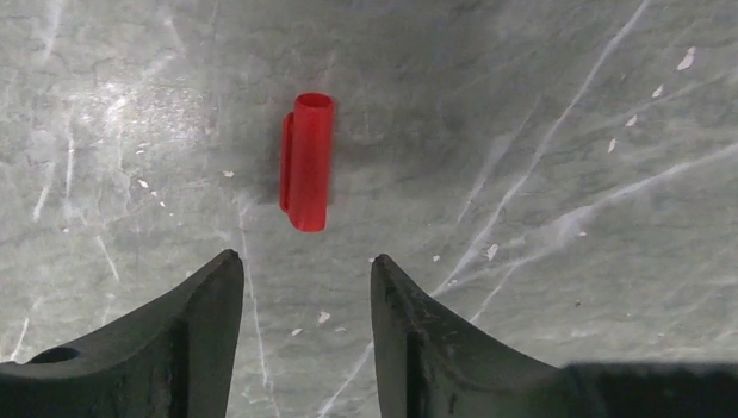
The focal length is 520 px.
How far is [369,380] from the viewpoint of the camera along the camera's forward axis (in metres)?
0.225

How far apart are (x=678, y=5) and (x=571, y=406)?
0.468 ft

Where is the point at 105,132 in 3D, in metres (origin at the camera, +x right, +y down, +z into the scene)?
(-0.077, -0.022, 0.143)

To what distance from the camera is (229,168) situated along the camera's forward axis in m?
0.155

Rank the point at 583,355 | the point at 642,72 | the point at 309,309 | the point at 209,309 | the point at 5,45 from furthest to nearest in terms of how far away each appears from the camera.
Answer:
1. the point at 583,355
2. the point at 309,309
3. the point at 642,72
4. the point at 5,45
5. the point at 209,309

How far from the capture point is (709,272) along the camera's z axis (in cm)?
20.7

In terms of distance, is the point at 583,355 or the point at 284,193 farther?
the point at 583,355

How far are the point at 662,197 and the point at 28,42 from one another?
0.656ft

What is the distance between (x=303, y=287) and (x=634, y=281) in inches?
4.99

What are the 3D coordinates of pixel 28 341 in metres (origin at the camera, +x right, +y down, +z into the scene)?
(-0.132, 0.051, 0.189)

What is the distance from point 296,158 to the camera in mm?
147

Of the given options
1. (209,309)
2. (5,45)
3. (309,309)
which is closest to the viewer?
(209,309)

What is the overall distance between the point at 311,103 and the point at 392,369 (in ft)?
0.242

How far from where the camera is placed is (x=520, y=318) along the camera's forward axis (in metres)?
0.211

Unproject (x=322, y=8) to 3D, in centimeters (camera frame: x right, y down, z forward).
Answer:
(-1.2, -5.2, 13.1)

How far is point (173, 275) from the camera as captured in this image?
0.583 feet

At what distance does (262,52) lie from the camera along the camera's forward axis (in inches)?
5.34

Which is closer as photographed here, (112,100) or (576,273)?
(112,100)

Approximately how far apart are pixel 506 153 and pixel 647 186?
0.053 metres

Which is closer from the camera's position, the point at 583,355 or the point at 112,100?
the point at 112,100

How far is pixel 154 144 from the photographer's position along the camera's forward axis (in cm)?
14.7

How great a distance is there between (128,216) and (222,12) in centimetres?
7.4

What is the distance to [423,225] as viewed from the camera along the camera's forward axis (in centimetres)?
17.7
